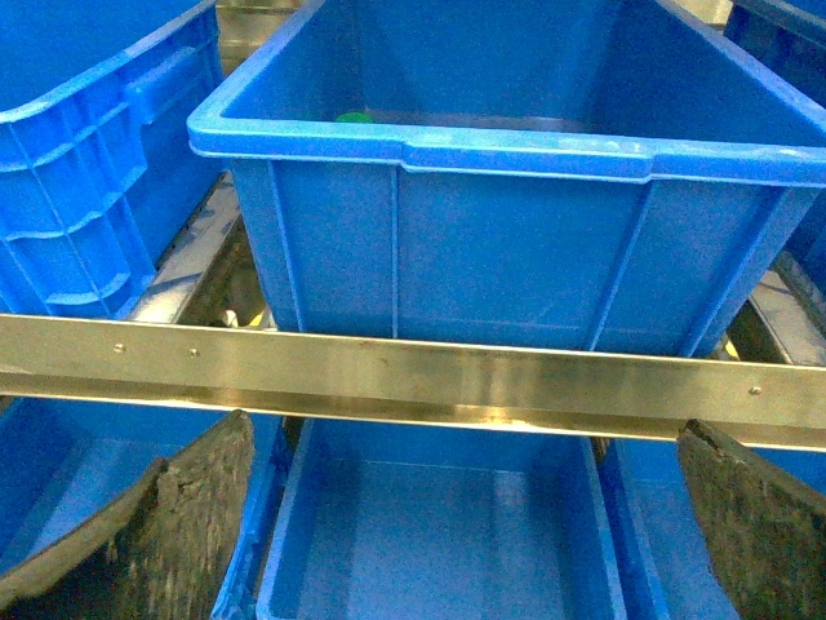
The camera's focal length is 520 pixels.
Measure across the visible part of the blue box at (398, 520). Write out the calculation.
Actual size ≈ 45.1 cm
Edge pixels: (277, 519), (607, 524)
Size in pixels = √((607 - 277)² + (524 - 519)²) = 330 px
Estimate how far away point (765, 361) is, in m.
0.38
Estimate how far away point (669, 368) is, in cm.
32.1
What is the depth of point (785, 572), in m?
0.08
